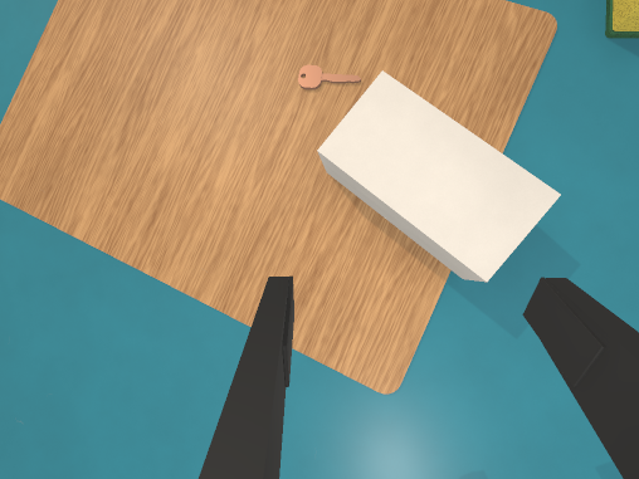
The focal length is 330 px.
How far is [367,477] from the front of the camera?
0.783ft

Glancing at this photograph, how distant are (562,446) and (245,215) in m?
0.276

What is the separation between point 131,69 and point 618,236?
1.326 feet

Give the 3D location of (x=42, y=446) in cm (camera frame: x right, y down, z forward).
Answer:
(-23.2, 17.4, 27.7)

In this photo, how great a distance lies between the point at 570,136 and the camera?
0.781 ft

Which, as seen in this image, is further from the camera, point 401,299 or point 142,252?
point 142,252

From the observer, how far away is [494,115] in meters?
0.245

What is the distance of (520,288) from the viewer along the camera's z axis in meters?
0.234

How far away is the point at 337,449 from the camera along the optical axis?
0.243 meters

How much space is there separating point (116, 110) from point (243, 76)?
118mm

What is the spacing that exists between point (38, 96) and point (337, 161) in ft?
0.975

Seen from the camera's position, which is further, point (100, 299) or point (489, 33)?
point (100, 299)

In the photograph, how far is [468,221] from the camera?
7.63 inches

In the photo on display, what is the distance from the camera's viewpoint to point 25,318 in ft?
0.950

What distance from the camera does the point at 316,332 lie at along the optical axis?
25.0 centimetres

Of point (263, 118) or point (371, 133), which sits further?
point (263, 118)

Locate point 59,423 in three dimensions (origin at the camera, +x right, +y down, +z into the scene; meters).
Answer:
(-0.217, 0.153, 0.277)
